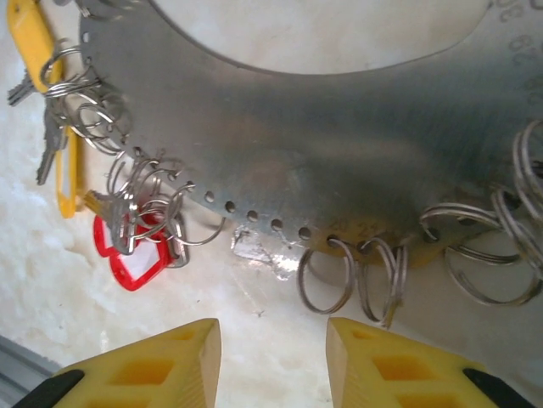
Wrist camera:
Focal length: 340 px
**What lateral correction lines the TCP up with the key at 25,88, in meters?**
Best guess: 0.128 m to the left.

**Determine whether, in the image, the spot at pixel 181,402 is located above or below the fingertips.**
The spot at pixel 181,402 appears below the fingertips in the image.

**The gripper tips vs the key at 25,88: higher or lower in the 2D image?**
In the 2D image, the gripper tips appear lower than the key at 25,88.

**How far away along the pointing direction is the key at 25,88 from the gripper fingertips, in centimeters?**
11.3 cm more.

